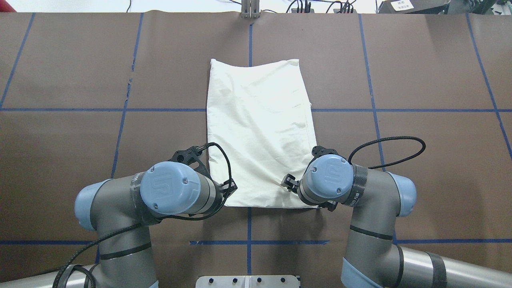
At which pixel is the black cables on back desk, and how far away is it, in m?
(301, 5), 1.138 m
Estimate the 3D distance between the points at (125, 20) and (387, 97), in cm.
96.5
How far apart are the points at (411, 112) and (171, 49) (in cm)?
83.4
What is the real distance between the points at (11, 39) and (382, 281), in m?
1.333
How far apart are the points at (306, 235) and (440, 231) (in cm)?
37.3
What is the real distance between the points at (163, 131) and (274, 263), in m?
0.503
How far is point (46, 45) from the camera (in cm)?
98.1
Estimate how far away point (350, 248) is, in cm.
50.9
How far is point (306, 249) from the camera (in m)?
0.756
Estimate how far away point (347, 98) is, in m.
0.923
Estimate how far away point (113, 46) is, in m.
0.981
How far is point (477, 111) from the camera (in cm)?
90.4
